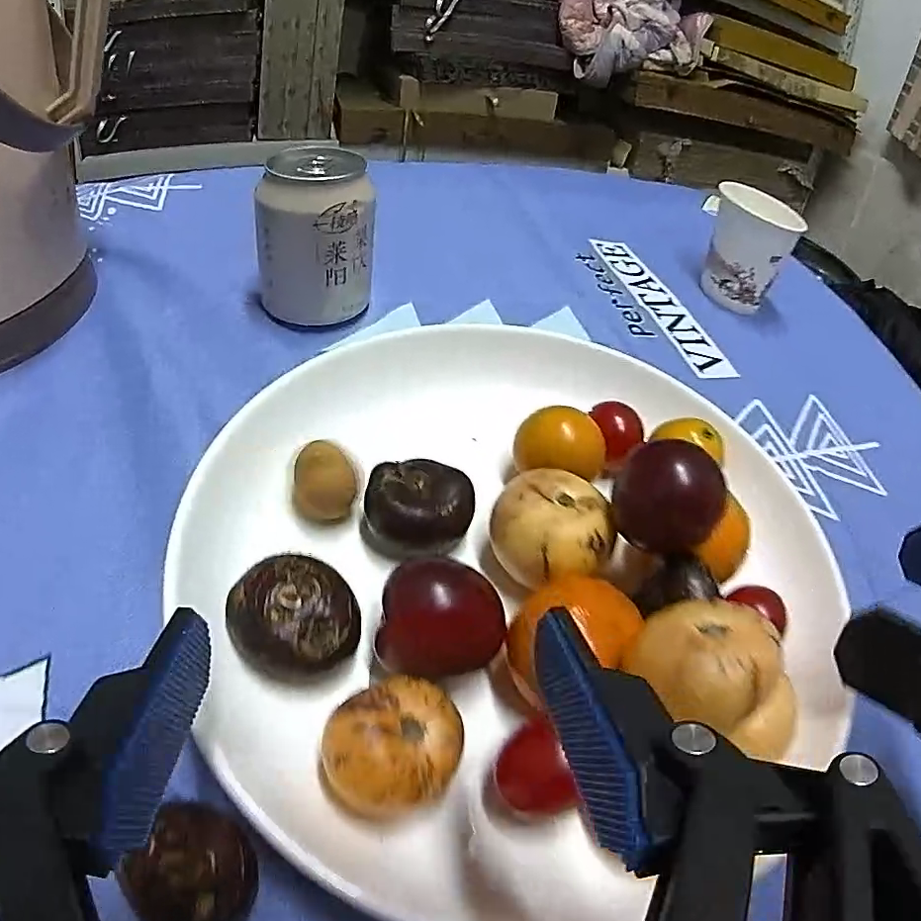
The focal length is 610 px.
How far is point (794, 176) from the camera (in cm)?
115.9
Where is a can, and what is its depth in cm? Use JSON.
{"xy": [313, 192], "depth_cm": 28.0}
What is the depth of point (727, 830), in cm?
5.5
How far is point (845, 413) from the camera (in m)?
0.321
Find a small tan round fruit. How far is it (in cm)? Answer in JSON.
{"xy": [396, 741], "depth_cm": 14.6}
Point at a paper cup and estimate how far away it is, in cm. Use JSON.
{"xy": [758, 228], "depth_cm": 34.0}
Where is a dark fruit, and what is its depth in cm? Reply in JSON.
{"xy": [670, 496], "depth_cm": 17.2}
